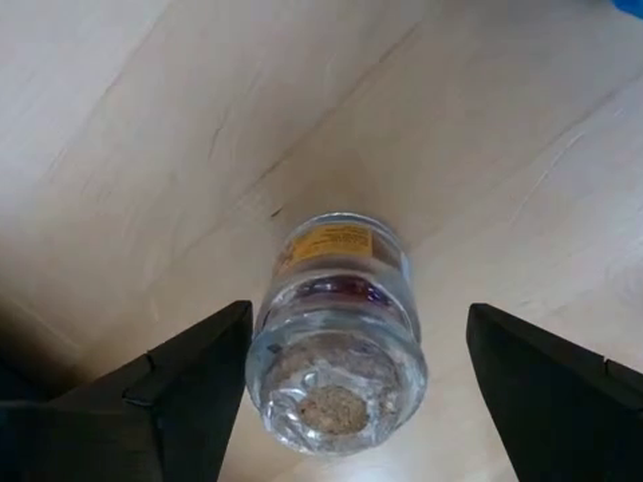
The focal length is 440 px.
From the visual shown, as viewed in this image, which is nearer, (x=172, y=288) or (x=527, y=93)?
(x=527, y=93)

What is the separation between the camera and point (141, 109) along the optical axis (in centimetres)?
12.0

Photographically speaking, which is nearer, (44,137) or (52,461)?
(52,461)

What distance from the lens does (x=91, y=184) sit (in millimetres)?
131

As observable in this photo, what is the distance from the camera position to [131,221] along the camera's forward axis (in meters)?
0.135

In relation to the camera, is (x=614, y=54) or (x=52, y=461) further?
(x=614, y=54)

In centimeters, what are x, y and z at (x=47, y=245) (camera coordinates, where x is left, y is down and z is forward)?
(9.0, 0.2, 14.1)

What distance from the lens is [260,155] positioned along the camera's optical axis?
4.86 inches

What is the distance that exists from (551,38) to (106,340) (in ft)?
0.553

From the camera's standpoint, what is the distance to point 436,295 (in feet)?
0.456

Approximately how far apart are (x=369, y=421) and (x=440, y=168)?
0.070m

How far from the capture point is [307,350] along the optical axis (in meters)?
0.085

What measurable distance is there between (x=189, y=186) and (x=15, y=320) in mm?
91

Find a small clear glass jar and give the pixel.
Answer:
[336, 334]

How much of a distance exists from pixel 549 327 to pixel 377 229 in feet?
0.223

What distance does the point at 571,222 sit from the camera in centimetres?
12.5

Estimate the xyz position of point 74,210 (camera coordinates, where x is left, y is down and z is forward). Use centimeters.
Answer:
(7.8, -0.9, 13.5)

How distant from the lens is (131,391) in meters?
0.061
